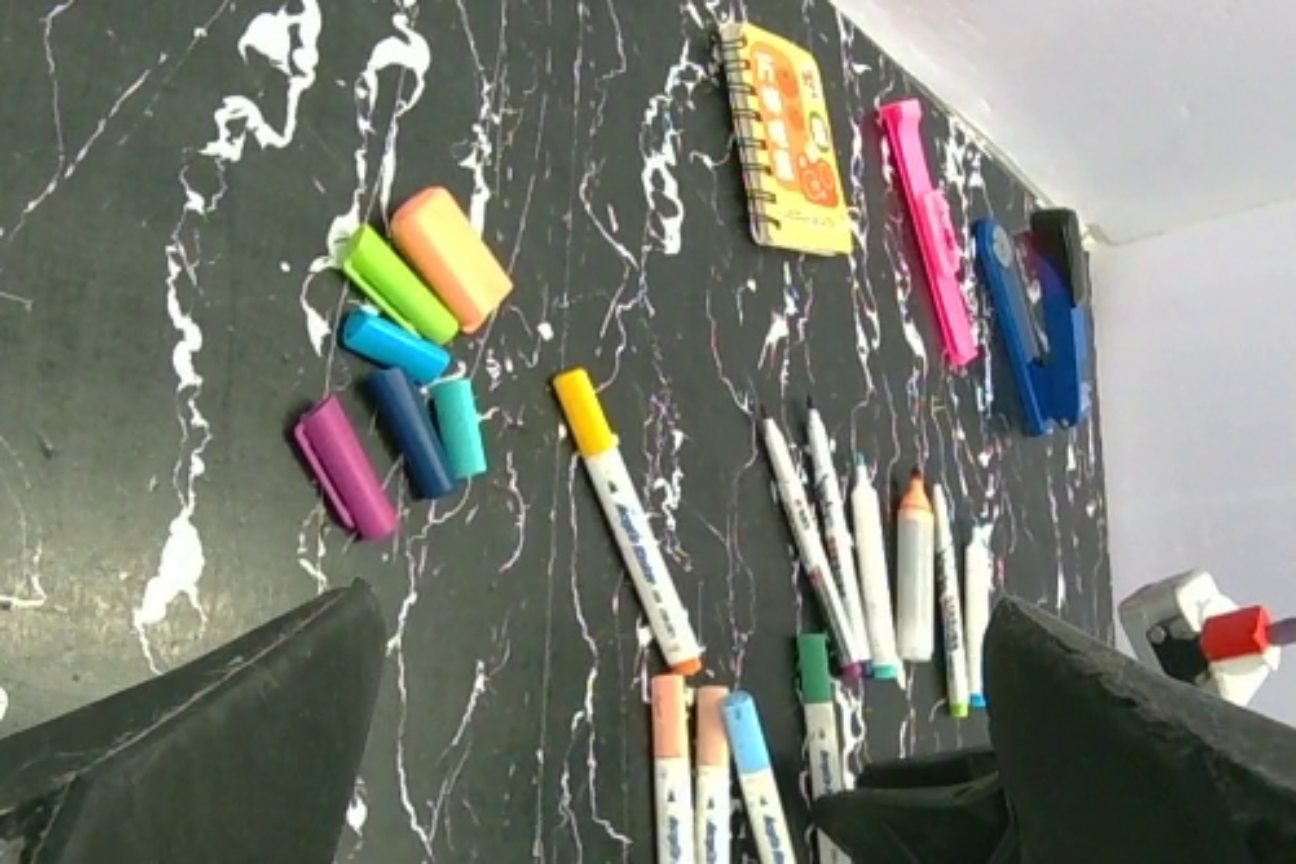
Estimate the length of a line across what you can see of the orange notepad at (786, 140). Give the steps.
True size ≈ 10.6 cm
Edges: (768, 32), (805, 249)
Apparent size = √((805 - 768)² + (249 - 32)²) = 220 px
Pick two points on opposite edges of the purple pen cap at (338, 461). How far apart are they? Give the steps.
True size ≈ 4.1 cm
Edges: (311, 409), (379, 540)
Apparent size = √((379 - 311)² + (540 - 409)²) = 148 px
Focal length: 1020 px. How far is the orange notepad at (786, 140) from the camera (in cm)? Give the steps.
Distance = focal length · true size / apparent size = 1020 · 10.6 / 220 = 49.1 cm
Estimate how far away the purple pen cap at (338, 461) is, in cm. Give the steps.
Distance = focal length · true size / apparent size = 1020 · 4.1 / 148 = 28.3 cm
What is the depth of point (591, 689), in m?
0.356
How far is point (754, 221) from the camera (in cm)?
46.6
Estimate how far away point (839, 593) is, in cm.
48.1
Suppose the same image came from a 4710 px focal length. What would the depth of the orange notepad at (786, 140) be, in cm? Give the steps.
Distance = focal length · true size / apparent size = 4710 · 10.6 / 220 = 226.9 cm
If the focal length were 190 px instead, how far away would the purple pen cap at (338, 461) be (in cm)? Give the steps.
Distance = focal length · true size / apparent size = 190 · 4.1 / 148 = 5.3 cm
